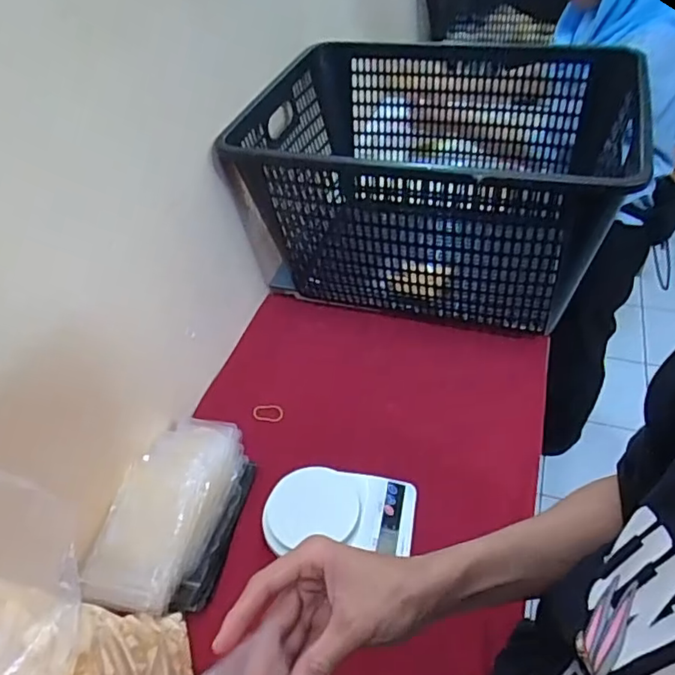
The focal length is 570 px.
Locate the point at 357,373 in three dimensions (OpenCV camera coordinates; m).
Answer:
(0.031, 0.057, 0.892)

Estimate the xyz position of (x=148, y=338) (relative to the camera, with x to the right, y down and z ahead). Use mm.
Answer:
(-244, 1, 734)

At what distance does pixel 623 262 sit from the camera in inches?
50.21

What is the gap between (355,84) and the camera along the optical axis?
3.389 ft

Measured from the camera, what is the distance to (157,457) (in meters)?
0.75

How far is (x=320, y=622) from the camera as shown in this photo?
417 millimetres

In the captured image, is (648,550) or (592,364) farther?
(592,364)

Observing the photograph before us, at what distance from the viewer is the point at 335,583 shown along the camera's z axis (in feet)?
1.29

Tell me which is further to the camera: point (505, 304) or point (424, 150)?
point (424, 150)

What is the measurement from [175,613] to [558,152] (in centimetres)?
93.6

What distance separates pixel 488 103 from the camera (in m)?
1.00

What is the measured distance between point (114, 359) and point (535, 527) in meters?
0.51

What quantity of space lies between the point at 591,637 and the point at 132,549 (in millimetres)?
499

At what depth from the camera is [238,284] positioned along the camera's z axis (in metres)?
0.97

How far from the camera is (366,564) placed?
0.40 metres

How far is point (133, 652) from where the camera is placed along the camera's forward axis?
0.50 metres

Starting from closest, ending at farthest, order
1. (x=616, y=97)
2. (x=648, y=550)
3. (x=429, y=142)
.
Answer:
(x=648, y=550) < (x=616, y=97) < (x=429, y=142)

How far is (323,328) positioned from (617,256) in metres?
0.74

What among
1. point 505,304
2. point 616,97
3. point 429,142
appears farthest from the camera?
point 429,142

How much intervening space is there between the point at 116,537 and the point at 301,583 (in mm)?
357

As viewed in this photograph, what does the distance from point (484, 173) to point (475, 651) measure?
0.52 metres

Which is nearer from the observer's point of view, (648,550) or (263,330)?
(648,550)

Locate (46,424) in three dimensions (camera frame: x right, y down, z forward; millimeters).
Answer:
(-314, 94, 616)
